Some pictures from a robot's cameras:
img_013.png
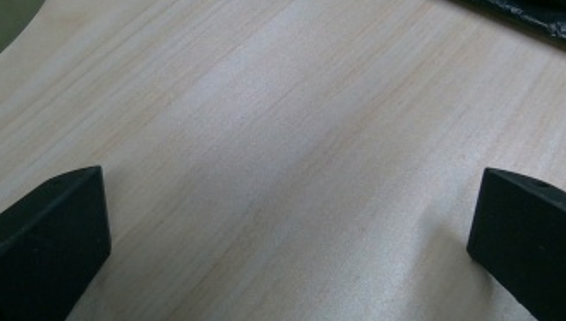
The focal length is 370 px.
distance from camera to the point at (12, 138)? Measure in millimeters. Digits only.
105
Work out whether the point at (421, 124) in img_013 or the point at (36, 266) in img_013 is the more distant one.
point at (421, 124) in img_013
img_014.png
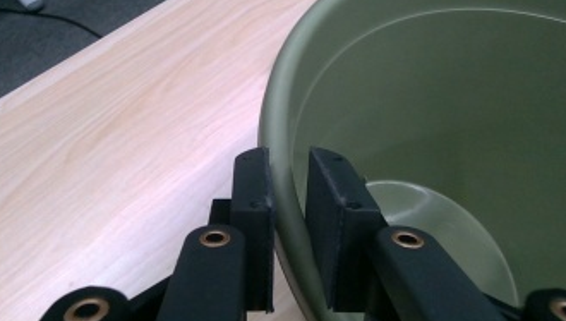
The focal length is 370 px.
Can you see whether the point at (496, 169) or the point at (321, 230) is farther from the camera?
point at (496, 169)
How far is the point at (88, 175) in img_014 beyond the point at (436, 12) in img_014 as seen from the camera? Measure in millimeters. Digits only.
116
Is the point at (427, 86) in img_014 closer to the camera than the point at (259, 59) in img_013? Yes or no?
No
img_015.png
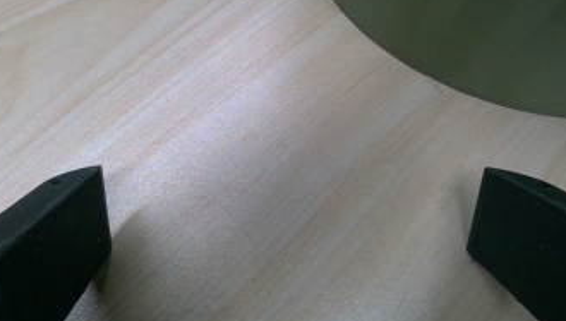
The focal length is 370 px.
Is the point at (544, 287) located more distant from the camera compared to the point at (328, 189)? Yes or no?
No
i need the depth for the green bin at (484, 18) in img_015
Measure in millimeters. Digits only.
101
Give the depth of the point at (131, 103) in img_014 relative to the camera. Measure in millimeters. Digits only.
359
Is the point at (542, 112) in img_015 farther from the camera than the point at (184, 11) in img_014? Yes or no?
No
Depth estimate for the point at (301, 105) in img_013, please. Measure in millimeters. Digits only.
118
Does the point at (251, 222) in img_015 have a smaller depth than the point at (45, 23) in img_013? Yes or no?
Yes
